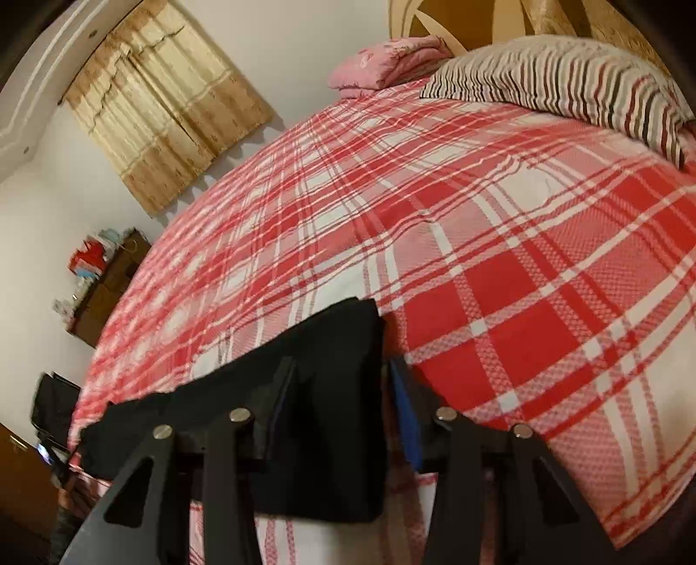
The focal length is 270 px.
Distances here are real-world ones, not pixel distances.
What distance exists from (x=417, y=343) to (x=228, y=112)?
2333mm

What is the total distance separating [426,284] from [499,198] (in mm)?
92

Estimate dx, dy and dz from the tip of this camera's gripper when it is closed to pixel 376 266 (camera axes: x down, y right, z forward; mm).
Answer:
(-60, 25, 63)

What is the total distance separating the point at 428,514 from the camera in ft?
0.239

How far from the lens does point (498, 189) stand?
0.548ft

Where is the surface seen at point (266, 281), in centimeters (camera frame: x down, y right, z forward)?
(-2.0, -8.8, 30.5)

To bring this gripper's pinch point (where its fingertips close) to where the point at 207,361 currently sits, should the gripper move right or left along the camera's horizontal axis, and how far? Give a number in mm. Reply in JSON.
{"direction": "left", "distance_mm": 149}

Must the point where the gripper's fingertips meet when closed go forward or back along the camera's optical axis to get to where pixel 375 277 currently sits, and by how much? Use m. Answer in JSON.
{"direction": "forward", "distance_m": 0.056}

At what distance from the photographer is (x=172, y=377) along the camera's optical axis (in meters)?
0.317

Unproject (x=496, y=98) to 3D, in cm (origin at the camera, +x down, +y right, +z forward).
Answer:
(-36.6, 28.5, 32.1)

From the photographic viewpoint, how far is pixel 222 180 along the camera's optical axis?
1.226 m

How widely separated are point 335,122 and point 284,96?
1.480 m

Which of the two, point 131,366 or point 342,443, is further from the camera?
point 131,366

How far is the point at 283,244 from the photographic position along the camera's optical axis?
35.6cm

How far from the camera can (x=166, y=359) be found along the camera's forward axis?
1.180ft

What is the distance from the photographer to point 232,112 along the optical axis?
163.1cm

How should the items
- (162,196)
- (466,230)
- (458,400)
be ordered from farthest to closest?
(162,196)
(466,230)
(458,400)

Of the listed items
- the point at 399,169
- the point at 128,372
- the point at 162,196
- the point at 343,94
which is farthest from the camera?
the point at 162,196

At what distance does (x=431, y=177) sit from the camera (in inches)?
9.74

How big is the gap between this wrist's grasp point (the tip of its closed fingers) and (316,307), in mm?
85

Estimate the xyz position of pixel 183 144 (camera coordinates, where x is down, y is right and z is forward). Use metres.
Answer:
(-1.294, -1.320, 1.677)

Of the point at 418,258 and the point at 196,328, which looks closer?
the point at 418,258

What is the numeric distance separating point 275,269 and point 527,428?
0.295 m

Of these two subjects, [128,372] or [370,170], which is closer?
[370,170]

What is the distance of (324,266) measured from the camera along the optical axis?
0.787 ft

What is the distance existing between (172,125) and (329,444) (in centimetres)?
249.9

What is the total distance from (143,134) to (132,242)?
3.576 feet
